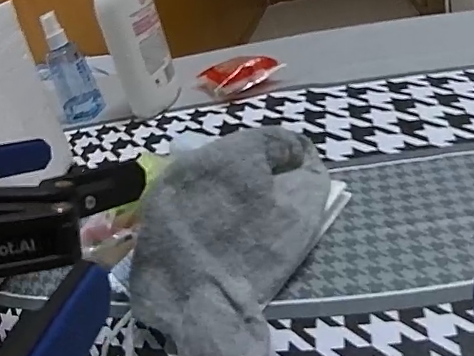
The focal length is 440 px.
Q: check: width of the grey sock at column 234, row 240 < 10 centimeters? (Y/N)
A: Y
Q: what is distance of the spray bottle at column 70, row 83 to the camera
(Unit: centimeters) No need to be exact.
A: 44
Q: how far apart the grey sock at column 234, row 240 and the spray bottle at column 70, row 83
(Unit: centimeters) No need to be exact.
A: 34
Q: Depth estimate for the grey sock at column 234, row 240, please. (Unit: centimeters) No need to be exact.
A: 20
